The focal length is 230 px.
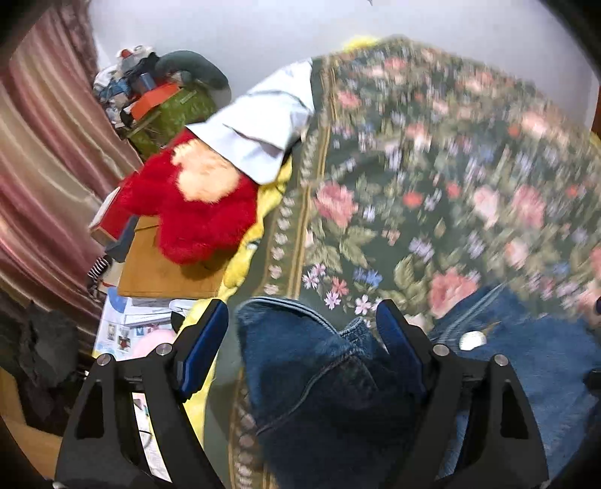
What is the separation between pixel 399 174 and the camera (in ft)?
0.822

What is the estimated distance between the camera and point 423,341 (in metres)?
0.075

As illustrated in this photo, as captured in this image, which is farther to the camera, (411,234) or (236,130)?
(236,130)

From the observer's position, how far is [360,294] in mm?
180

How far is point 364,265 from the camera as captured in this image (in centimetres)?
20.0

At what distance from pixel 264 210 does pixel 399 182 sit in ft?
0.641

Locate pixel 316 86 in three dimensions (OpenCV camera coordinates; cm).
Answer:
(3.6, -35.3, 44.0)

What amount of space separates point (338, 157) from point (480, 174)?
197 mm

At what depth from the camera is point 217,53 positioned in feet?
3.218

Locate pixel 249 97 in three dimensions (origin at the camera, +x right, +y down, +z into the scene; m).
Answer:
(-0.134, -0.371, 0.503)

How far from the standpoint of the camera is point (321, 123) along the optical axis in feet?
1.188

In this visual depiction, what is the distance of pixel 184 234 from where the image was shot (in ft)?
0.958

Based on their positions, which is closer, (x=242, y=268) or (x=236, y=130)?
(x=242, y=268)

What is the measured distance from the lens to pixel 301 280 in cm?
18.7

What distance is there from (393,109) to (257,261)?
351 millimetres

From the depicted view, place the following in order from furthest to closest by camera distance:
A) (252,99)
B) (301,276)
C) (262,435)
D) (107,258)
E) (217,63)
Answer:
(217,63) > (107,258) > (252,99) > (301,276) > (262,435)

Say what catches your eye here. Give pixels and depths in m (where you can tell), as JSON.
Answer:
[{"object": "metal button", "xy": [471, 340]}, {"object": "pale blue shirt", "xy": [263, 124], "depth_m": 0.387}, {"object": "wooden board", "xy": [165, 267], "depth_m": 0.375}, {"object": "red plush toy", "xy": [199, 211], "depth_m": 0.310}, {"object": "denim", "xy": [323, 384]}]

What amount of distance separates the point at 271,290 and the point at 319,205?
0.105m
